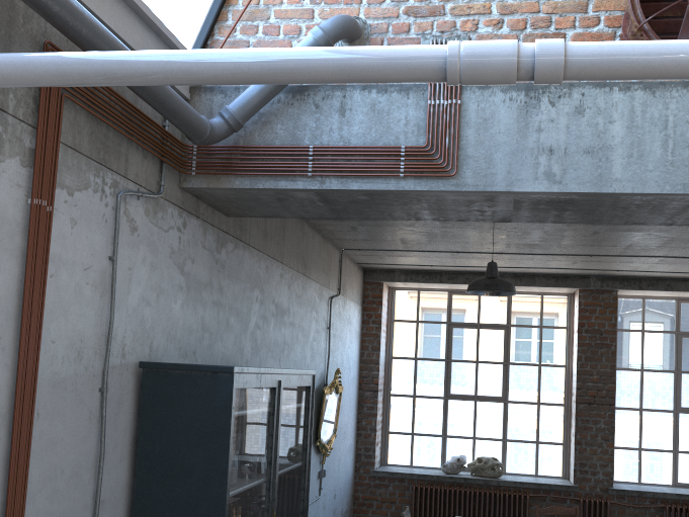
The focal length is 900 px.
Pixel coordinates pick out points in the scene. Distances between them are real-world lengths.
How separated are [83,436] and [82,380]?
11.4 inches

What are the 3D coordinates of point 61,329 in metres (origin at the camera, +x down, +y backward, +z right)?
(0.34, -4.23, -1.35)

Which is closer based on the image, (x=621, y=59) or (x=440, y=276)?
(x=621, y=59)

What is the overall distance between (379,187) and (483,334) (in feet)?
30.0

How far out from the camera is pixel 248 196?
5979mm

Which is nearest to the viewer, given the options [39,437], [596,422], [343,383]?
[39,437]

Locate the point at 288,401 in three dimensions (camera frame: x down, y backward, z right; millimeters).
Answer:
(1046, -6533, -408)

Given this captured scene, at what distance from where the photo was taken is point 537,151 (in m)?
5.42

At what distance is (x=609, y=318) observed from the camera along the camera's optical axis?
43.7ft

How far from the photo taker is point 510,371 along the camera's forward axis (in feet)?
46.6

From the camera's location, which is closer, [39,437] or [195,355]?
[39,437]

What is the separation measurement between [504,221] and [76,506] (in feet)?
11.6

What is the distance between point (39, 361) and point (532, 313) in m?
11.1

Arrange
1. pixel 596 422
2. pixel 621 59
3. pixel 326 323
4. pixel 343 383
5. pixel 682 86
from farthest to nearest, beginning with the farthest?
pixel 596 422
pixel 343 383
pixel 326 323
pixel 682 86
pixel 621 59

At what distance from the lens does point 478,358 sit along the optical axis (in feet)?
46.8

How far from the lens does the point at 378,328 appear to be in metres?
13.8

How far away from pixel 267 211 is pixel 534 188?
2.03 m

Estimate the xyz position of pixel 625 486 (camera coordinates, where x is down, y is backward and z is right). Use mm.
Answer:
(3370, -13308, 4157)

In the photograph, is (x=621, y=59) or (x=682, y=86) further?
(x=682, y=86)

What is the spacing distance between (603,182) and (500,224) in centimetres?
399

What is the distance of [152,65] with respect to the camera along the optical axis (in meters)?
2.42

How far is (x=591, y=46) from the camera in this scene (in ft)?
7.33

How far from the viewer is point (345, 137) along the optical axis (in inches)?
222
